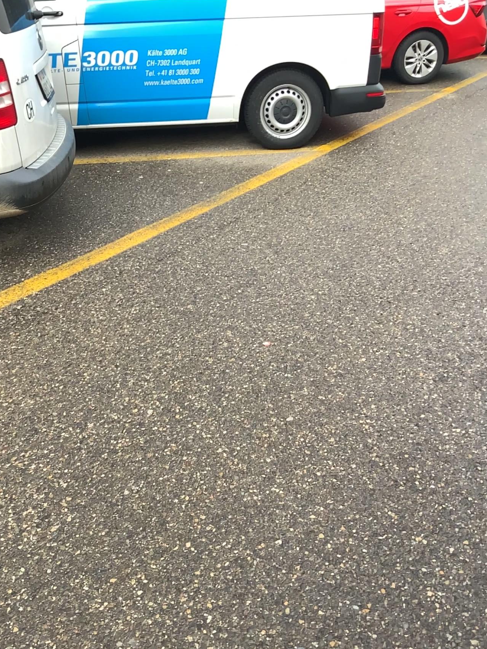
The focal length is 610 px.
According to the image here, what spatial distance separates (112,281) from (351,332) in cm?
129

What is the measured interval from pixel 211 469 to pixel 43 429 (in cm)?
65

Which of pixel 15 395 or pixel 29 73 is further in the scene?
pixel 29 73

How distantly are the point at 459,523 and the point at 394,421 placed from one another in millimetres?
477

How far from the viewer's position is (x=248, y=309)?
2.93m

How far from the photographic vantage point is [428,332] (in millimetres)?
2740

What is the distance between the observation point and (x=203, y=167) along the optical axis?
15.8 ft

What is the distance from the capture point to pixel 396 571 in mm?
1695

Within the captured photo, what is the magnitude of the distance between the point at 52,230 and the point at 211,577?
267cm

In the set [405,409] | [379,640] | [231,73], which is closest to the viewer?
[379,640]

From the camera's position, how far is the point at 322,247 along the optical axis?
3.53 meters

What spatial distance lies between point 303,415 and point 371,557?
64 centimetres

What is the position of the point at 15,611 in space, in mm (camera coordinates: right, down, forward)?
(-596, 750, 1595)

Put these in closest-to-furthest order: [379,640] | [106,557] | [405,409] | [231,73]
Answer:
[379,640], [106,557], [405,409], [231,73]

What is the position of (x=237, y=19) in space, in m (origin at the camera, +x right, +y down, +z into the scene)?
(-0.05, -2.39, 4.67)

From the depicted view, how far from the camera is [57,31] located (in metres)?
4.51

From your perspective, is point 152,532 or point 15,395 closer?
point 152,532

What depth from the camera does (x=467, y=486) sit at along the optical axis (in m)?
1.96

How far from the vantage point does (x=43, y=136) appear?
10.3 feet

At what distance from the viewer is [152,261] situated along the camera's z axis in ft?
11.1

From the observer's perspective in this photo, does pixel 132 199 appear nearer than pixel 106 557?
No

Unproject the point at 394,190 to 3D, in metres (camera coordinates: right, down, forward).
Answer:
(1.08, -0.96, 4.32)

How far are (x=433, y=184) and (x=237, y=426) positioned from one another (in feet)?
9.71
